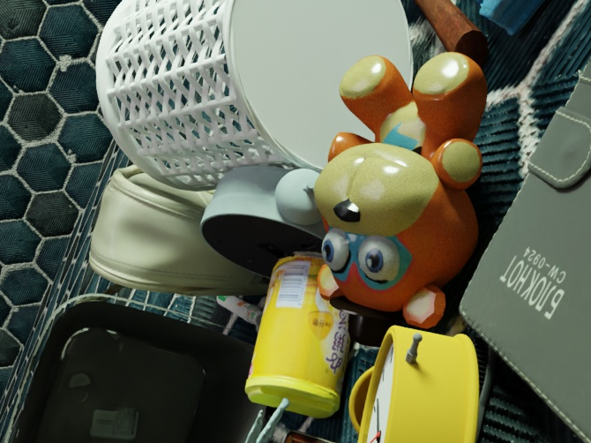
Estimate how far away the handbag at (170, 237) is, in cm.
77.3
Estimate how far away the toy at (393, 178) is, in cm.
48.8
